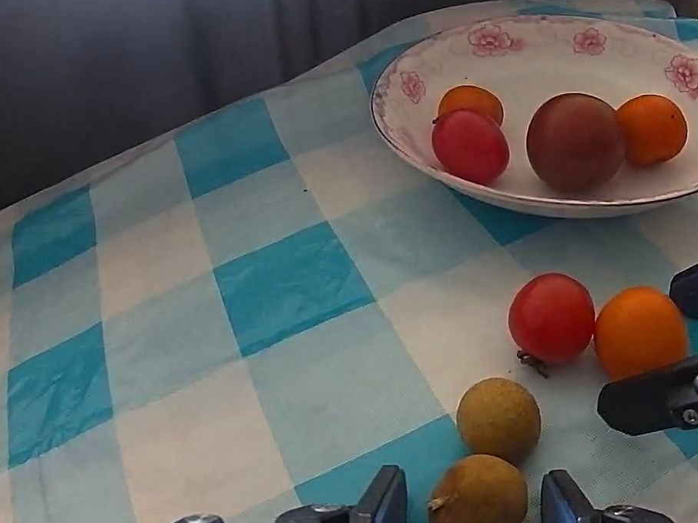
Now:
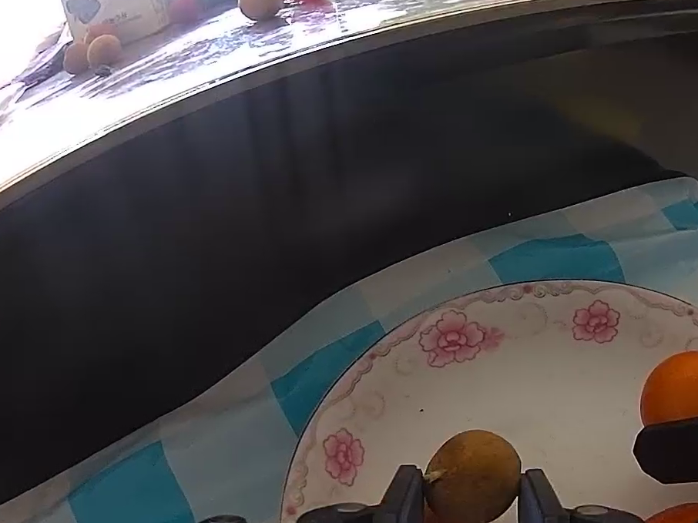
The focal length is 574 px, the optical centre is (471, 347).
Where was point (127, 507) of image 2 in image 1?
[226, 141]
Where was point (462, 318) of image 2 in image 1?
[497, 31]
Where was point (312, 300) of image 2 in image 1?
[388, 22]
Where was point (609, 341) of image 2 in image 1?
[598, 54]
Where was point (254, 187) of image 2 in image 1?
out of view
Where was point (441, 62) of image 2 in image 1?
out of view
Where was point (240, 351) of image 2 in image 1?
[331, 49]
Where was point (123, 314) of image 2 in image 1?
[259, 0]
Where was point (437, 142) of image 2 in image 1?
out of view
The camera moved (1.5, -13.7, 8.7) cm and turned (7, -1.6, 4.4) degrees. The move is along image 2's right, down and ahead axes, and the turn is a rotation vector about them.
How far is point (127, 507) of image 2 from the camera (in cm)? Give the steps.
Same point in image 1: (226, 141)
Lens distortion: too large to triangulate
Estimated depth ≈ 20.9 cm
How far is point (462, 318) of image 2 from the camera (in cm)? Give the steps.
Same point in image 1: (497, 31)
Lens distortion: too large to triangulate
Estimated depth ≈ 23.3 cm
